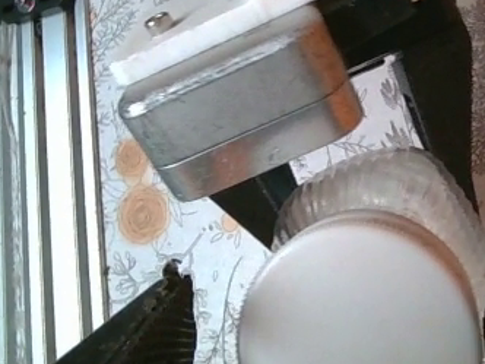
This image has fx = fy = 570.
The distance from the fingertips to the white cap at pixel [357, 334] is 1 centimeter.
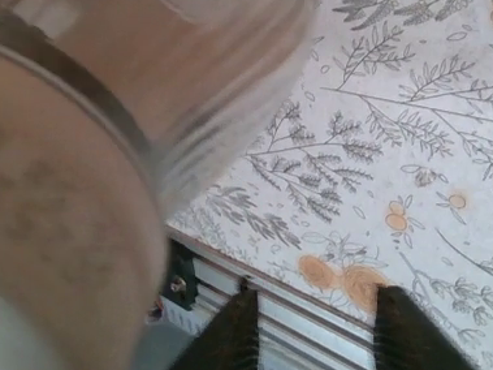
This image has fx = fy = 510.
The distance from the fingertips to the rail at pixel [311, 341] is 32 centimeters.
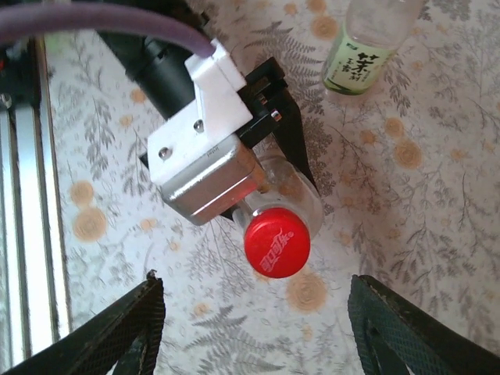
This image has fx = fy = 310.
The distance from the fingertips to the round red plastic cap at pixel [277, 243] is 4 centimeters.
